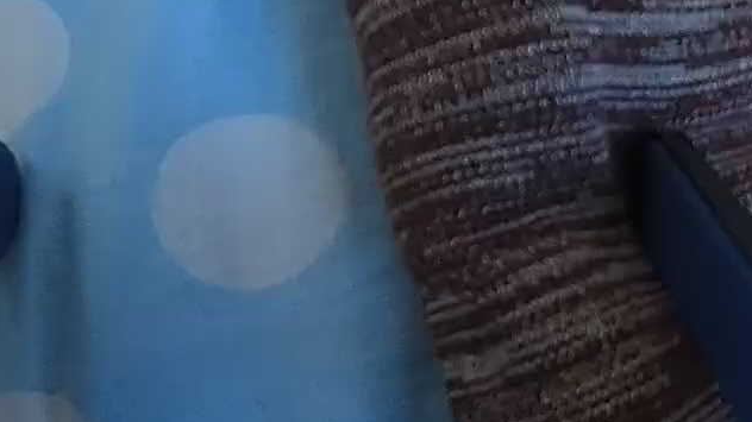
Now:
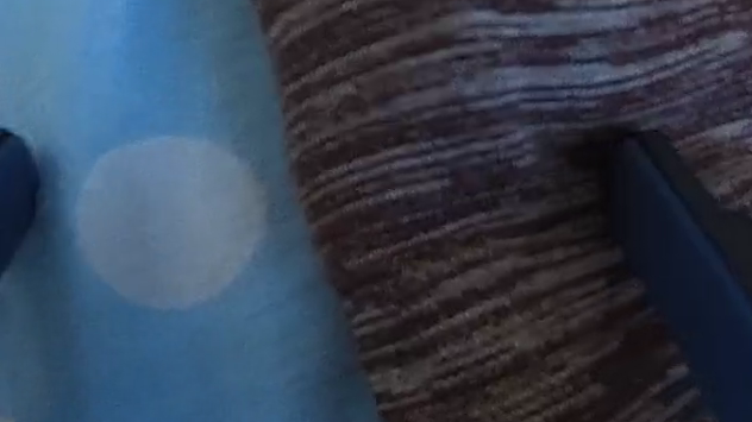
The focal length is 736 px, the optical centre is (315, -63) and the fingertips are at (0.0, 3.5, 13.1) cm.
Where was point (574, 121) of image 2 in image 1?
[643, 122]
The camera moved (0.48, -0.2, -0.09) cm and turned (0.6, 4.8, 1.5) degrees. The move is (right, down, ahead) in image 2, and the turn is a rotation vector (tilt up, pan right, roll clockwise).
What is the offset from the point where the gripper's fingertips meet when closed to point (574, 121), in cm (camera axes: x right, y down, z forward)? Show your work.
Match in image 1: (643, 122)
Lens distortion: too large to triangulate
Depth ≈ 10.3 cm
Right of the camera ≈ 3.9 cm
Down from the camera ≈ 2.8 cm
From the fingertips = (right, down, depth) - fingertips = (3.9, 2.8, 10.3) - (0.0, 3.5, 13.1) = (3.9, -0.7, -2.8) cm
Is that point where the fingertips would close? maybe
